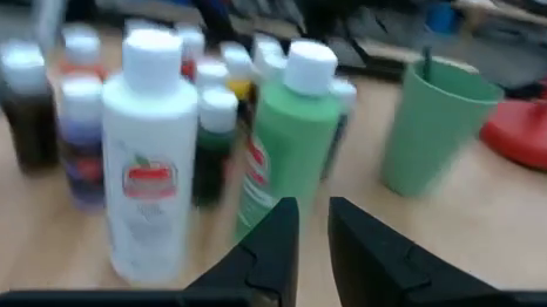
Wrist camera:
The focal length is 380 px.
Which object has the larger distance to the gripper's fingertips, the white bottle located at (148, 94) or the green cup located at (445, 108)? Answer: The green cup
To bring the green cup located at (445, 108) to the larger green bottle located at (297, 116), should the robot move it toward the left or the right side of the image? Answer: Left
From the camera's point of view, does the green cup located at (445, 108) need to move closer or farther to get to the larger green bottle located at (297, 116)? Answer: Closer
